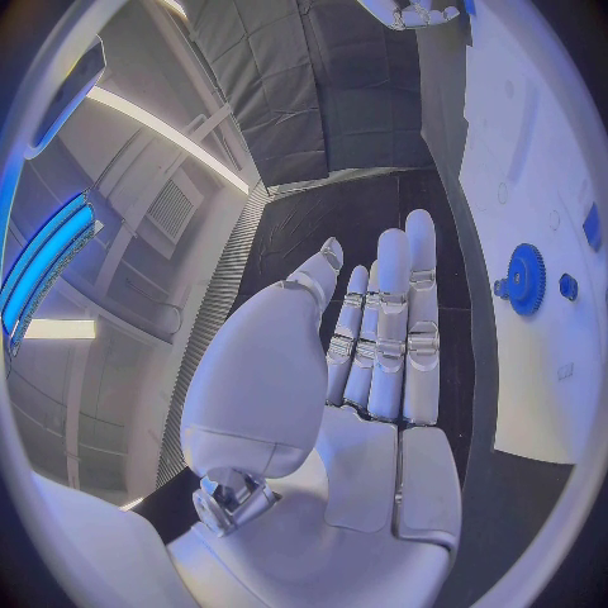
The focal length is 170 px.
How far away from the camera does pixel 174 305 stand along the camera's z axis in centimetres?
135.2

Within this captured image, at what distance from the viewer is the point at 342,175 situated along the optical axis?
1164 millimetres

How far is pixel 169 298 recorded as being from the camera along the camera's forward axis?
52.54 inches

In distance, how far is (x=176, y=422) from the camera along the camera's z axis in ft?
3.084

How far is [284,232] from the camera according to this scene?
3.799 feet

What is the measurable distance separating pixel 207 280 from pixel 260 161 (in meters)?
0.939

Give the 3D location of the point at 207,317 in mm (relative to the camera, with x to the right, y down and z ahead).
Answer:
(-769, 70, 1192)

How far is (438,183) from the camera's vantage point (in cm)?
83.6

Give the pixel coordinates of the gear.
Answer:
[522,278]

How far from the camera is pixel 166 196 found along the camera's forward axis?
1.206 meters

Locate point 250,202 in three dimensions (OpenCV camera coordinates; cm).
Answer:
(-57.9, -85.2, 157.9)

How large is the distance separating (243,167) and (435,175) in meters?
2.356

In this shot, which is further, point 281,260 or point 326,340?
point 281,260

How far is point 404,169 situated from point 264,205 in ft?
3.882

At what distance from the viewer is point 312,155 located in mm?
1072

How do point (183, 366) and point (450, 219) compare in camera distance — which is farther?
point (183, 366)

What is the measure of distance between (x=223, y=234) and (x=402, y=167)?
170.3cm

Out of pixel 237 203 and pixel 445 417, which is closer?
pixel 445 417
